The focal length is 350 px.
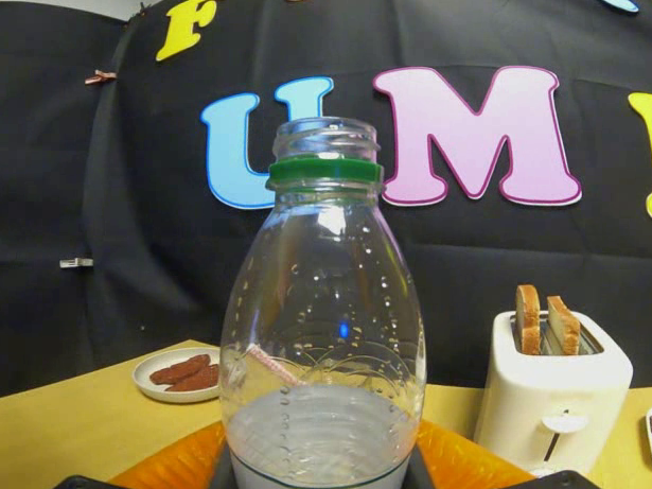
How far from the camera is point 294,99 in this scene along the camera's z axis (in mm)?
652

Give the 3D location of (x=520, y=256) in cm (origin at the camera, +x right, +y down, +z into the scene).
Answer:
(30.5, 1.5, 48.8)

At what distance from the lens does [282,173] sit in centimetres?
9.5

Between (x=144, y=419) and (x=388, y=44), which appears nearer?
(x=144, y=419)

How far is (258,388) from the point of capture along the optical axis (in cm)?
8.4

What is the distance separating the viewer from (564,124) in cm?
45.2

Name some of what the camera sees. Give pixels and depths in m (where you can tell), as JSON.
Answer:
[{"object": "white toaster", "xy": [552, 399], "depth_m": 0.180}, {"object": "clear plastic bottle", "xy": [321, 325]}, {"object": "orange ribbed vessel", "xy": [171, 468], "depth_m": 0.083}, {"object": "yellow table", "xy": [59, 430], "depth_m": 0.305}]

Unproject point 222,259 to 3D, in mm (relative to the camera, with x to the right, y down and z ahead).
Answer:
(-228, 35, 739)

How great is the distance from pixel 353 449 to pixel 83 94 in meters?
1.317

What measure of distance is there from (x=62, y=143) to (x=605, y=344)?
1.311 m

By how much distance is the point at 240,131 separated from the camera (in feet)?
2.322

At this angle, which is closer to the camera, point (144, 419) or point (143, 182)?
point (144, 419)

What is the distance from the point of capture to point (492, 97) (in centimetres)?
49.8

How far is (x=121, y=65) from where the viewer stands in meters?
0.935

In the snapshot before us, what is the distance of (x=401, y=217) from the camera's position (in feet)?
1.861

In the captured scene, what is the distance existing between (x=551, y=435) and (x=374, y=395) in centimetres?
21.0

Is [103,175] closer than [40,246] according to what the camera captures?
No

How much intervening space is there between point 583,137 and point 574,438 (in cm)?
52.5
